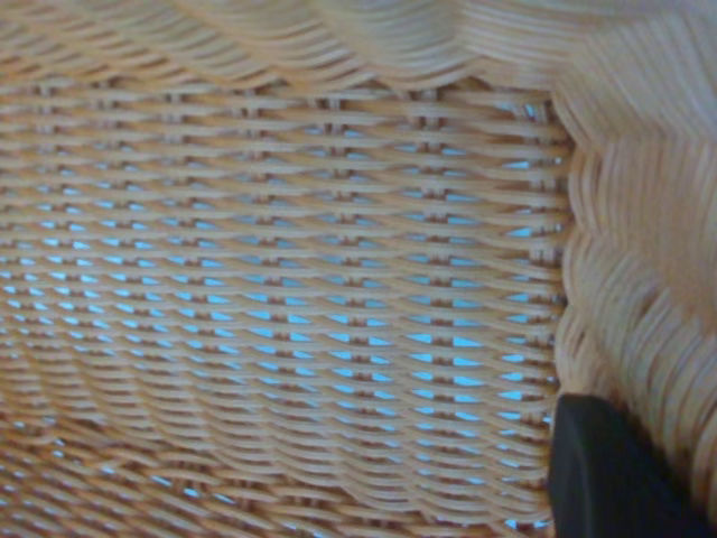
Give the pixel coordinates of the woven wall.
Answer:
(292, 270)

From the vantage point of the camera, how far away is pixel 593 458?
100mm

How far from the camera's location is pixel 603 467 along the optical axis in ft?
0.320

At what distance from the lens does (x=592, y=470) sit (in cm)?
9.8

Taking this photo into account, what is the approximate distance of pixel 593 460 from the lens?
100 millimetres

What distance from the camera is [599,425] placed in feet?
0.360

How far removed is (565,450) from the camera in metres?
0.114
